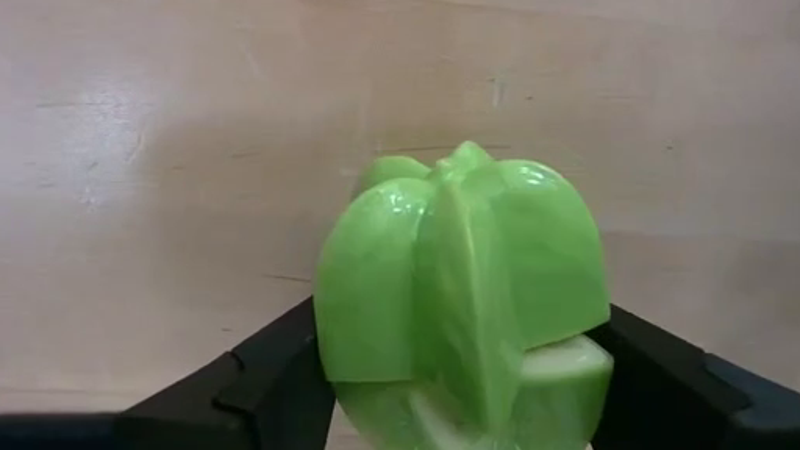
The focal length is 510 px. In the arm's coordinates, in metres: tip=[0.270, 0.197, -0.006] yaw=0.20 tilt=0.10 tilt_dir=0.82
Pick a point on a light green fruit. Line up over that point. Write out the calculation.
Light green fruit: at (458, 316)
Going straight down, the gripper lands at: (461, 315)
Gap right in the image: about -0.005 m
Gap up in the image: about 0.014 m
Image right, in the arm's axes = (cos(yaw), sin(yaw)) = (cos(0.20), sin(0.20)) = (0.980, 0.199)
Image up, in the arm's axes = (-sin(yaw), cos(yaw)) = (-0.199, 0.980)
Move = gap right * image right + gap up * image up = -0.005 * (0.980, 0.199) + 0.014 * (-0.199, 0.980) = (-0.008, 0.013) m
Goal = tip + move = (0.270, 0.197) + (-0.008, 0.013) = (0.262, 0.210) m
Distance to move = sqrt((-0.008)^2 + 0.013^2) = 0.015 m
Lined up to begin with (within 0.02 m)? 0.015 < 0.02, so yes
